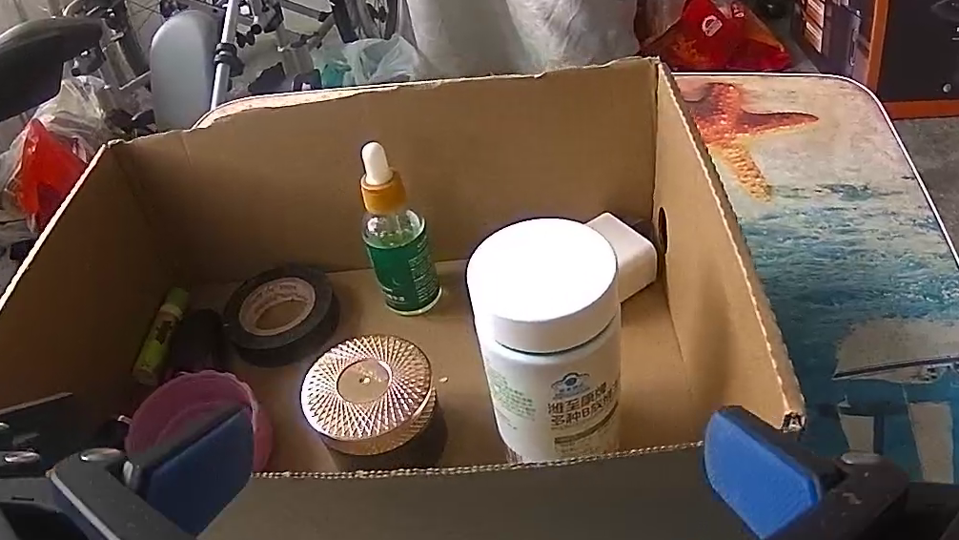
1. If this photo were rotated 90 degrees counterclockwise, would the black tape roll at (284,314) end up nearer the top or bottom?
Bottom.
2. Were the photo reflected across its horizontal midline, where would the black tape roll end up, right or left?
Left.
